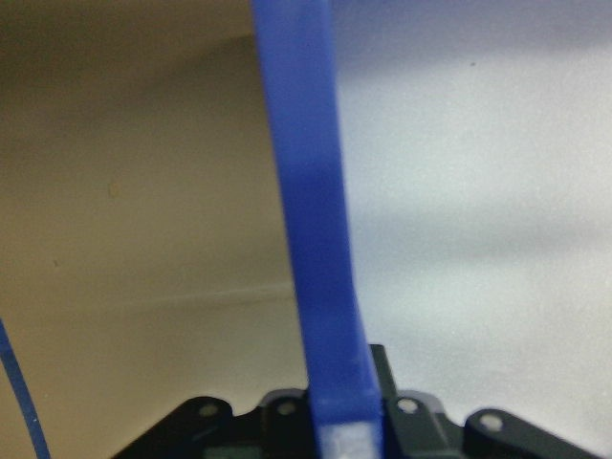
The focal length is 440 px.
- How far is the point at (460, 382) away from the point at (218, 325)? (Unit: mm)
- 156 mm
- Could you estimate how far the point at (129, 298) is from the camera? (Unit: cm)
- 26.2 cm
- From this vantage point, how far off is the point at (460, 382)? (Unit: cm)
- 27.9 cm
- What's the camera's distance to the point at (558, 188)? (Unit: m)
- 0.245 m
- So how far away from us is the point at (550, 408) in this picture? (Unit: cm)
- 28.7 cm
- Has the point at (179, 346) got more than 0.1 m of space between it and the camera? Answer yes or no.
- yes
